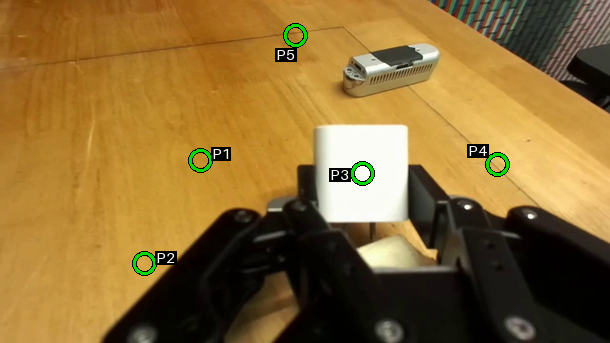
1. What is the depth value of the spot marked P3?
15.0 centimetres.
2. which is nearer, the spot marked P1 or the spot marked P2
The spot marked P2.
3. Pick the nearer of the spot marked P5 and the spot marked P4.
The spot marked P4.
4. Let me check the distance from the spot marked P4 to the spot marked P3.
13.3 centimetres.
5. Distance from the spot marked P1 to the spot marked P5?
18.9 centimetres.
